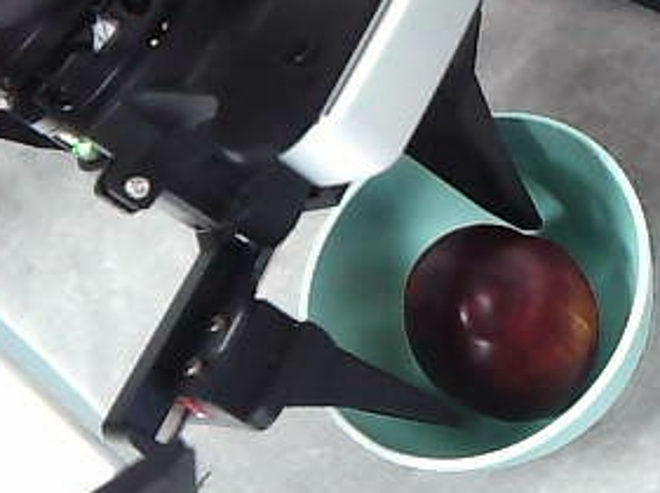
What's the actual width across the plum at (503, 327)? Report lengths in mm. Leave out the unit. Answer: 60
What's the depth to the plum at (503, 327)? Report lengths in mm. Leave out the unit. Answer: 311
